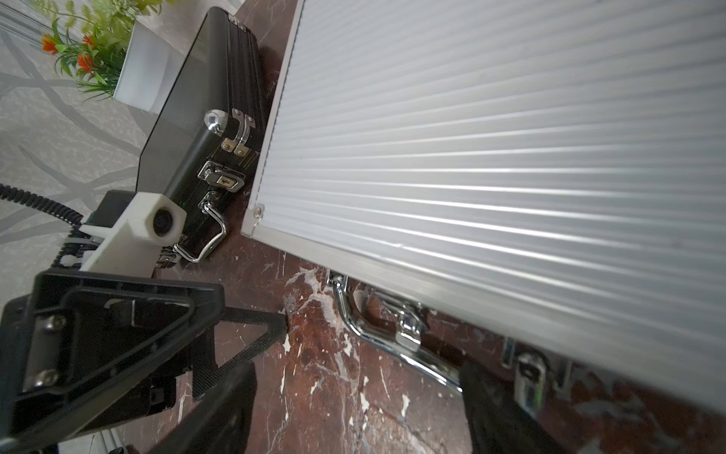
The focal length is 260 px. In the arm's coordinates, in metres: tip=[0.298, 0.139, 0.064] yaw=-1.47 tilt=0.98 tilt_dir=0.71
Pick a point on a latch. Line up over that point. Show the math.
Latch: at (526, 377)
Going straight down, the gripper lands at: (423, 355)
Offset right in the image: about 0.046 m
Offset up in the image: about -0.003 m
Image right, in the arm's axes = (cos(yaw), sin(yaw)) = (cos(-1.47), sin(-1.47)) = (0.101, -0.995)
Image up, in the arm's axes = (-sin(yaw), cos(yaw)) = (0.995, 0.101)
Move = offset right * image right + offset up * image up = 0.046 * (0.101, -0.995) + (-0.003) * (0.995, 0.101) = (0.002, -0.046) m
Target = tip + move = (0.298, 0.139) + (0.002, -0.046) = (0.300, 0.093) m
Distance to move = sqrt(0.002^2 + (-0.046)^2) = 0.046 m
Lined up to begin with (within 0.02 m)? 0.046 >= 0.02, so no
